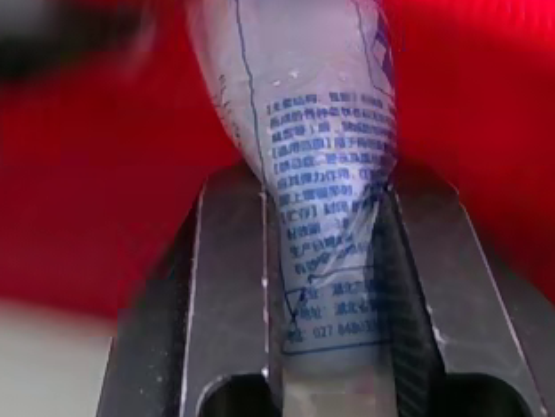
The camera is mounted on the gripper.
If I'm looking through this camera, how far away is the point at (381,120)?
I'd estimate 0.081 metres.

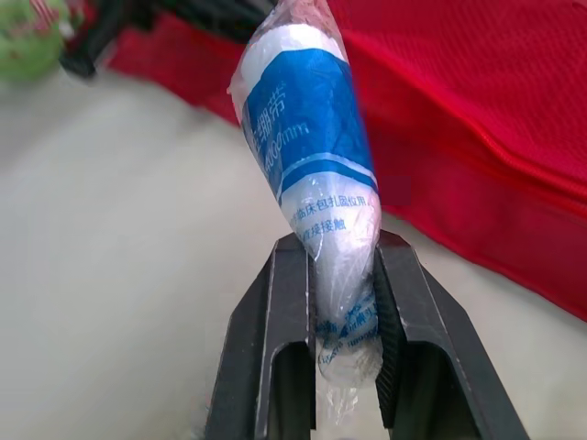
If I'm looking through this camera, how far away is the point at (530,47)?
I'd estimate 0.167 metres.

